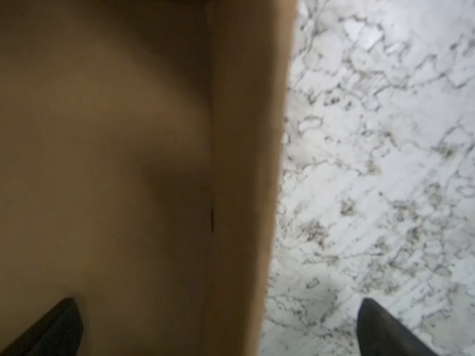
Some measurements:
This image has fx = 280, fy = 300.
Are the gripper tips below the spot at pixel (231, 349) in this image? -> no
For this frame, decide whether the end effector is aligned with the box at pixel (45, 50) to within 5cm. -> no
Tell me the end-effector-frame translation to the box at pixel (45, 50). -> left: 4.4cm; up: 7.7cm; forward: 1.5cm
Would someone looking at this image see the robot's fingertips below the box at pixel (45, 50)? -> yes
